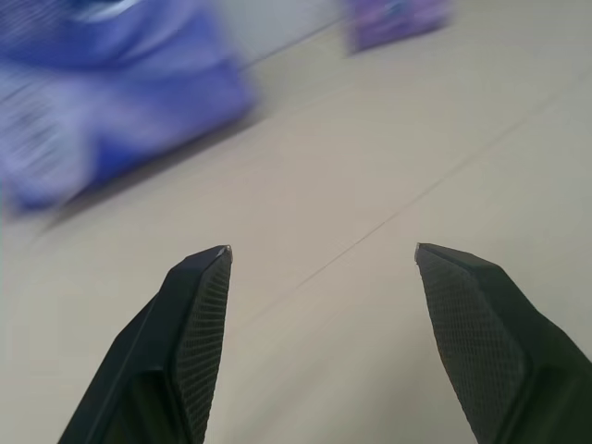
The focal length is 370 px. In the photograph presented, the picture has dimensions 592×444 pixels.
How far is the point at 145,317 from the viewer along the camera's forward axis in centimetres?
6.6

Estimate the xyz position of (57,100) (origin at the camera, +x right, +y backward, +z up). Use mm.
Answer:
(-196, -294, 101)

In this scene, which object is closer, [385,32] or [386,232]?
[386,232]

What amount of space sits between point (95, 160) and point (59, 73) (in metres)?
0.074

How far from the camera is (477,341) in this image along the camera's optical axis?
70 millimetres

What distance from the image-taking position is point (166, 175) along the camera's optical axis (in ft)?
1.144

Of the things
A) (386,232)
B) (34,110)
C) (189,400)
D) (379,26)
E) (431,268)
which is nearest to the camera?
(189,400)

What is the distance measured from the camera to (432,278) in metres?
0.094

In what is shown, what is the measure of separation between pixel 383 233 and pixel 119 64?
0.262m

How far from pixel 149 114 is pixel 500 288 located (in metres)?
0.318

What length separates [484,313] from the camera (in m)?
0.068

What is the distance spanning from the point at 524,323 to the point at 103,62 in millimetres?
348

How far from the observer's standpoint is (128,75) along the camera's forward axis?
308mm

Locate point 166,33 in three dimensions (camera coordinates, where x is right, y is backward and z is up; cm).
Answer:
(-11.4, -31.4, 16.5)

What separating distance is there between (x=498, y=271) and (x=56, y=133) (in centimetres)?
33.8

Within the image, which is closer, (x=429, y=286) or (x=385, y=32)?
(x=429, y=286)

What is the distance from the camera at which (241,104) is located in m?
0.342

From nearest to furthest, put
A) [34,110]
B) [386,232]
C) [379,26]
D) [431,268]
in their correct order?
[431,268] < [386,232] < [34,110] < [379,26]

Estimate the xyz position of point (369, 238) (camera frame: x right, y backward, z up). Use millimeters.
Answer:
(43, -217, -9)

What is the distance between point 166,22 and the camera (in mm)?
313

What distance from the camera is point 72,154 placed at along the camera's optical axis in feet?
0.993

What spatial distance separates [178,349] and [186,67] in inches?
12.42

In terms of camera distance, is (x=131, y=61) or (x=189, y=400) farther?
(x=131, y=61)
